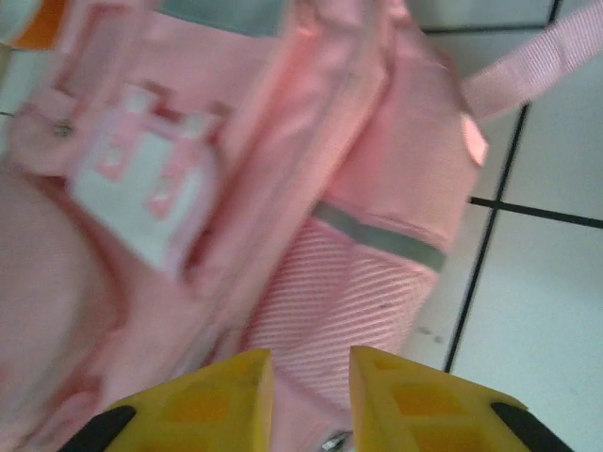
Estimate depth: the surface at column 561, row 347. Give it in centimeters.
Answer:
Approx. 16.3 cm.
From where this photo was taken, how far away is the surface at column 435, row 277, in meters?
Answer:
Approx. 0.158 m.
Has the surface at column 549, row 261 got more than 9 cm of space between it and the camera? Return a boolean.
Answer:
True
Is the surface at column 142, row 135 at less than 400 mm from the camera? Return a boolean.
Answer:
True
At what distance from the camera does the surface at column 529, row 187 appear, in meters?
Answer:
Approx. 0.183 m.
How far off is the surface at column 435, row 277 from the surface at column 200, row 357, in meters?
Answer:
Approx. 0.113 m.
